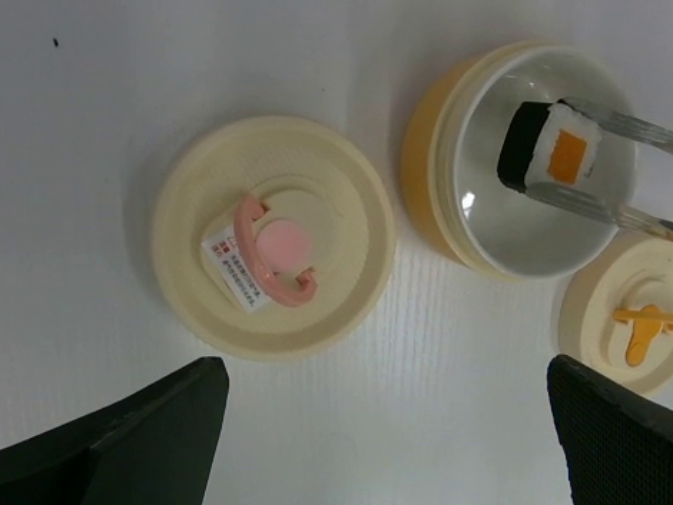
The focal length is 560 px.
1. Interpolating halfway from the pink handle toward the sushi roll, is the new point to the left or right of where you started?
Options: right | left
right
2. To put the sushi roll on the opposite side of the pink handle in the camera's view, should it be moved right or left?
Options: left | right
left
